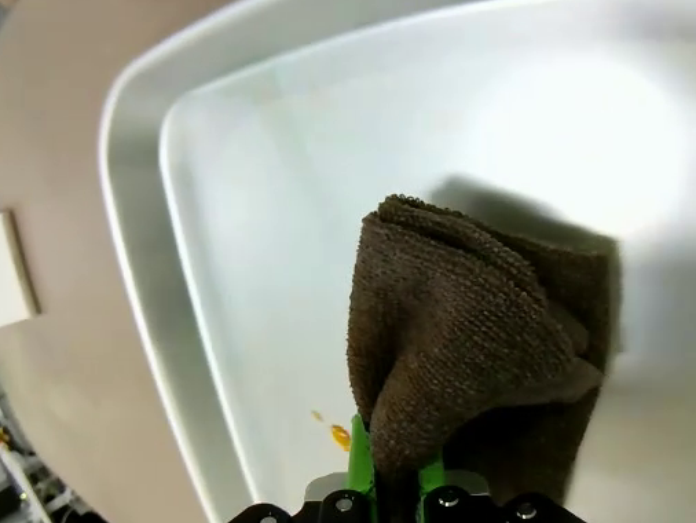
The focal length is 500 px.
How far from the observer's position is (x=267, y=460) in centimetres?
24.4

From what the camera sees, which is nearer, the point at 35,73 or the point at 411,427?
the point at 411,427

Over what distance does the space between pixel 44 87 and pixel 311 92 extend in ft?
0.818

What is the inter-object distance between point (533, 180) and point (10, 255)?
45.8 cm

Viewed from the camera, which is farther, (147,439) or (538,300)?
(147,439)

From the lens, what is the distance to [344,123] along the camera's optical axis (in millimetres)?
157

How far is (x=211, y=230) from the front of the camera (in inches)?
8.41

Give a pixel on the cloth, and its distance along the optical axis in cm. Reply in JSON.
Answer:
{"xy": [473, 329], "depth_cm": 10.6}

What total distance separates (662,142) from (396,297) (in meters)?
0.076

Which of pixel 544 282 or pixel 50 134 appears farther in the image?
pixel 50 134

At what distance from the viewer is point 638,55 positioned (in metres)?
0.099

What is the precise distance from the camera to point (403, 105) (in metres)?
0.142

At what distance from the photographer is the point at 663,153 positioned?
0.337 ft

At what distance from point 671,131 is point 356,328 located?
93mm

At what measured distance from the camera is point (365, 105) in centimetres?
15.0

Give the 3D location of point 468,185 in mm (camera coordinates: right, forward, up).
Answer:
(34, 138, 22)

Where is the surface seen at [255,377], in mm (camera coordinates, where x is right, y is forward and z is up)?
(-44, 226, -53)

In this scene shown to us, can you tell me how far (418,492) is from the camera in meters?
0.109
